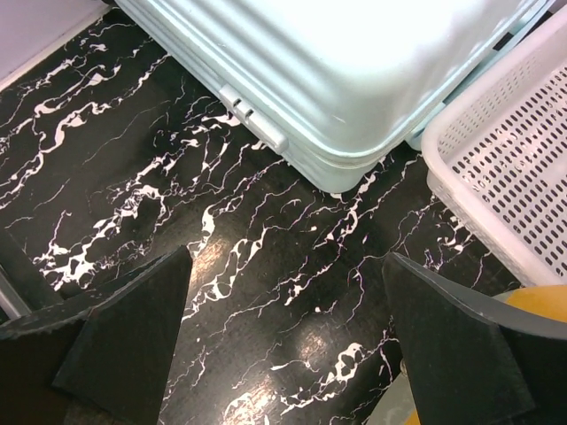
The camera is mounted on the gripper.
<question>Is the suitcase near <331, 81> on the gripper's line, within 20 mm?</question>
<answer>No</answer>
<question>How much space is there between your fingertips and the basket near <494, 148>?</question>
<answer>Right now, the basket near <494, 148> is 38.5 cm from the gripper tips.</answer>
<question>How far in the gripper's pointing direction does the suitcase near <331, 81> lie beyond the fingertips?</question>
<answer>The fingertips would draw even with the suitcase near <331, 81> after a forward move of 9.8 cm.</answer>
